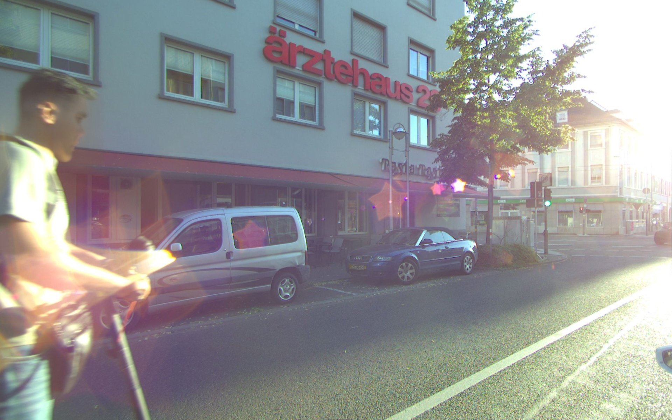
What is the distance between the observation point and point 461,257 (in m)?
9.86

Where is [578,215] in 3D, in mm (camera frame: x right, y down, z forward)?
(25638, 267, 36912)

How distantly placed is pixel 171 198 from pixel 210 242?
176 inches

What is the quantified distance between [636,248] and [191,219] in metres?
20.2

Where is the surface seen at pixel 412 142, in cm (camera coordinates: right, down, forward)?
(336, -303, 1565)

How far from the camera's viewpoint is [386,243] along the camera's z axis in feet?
28.3

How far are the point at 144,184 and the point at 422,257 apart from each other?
432 inches

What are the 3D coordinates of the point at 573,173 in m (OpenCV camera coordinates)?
(25.27, -4.10, 37.13)

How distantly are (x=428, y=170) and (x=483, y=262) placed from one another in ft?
20.5

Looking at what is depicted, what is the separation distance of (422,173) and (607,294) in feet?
32.9

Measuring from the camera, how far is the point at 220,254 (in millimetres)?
5560

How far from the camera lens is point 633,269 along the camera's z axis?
32.8ft

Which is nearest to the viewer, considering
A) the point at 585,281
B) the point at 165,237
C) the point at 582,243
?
the point at 165,237

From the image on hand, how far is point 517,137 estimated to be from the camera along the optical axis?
1136cm

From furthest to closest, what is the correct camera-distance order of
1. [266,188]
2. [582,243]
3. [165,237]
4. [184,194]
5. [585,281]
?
1. [582,243]
2. [266,188]
3. [184,194]
4. [585,281]
5. [165,237]

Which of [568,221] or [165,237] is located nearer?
[165,237]

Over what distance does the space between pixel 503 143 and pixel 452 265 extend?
5.60 meters

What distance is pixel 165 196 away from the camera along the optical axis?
9249mm

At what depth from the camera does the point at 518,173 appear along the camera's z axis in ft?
130

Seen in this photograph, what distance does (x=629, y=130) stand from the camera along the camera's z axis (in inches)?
1547

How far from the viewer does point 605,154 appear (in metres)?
35.8

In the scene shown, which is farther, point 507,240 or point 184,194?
point 507,240

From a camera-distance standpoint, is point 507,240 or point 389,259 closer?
point 389,259
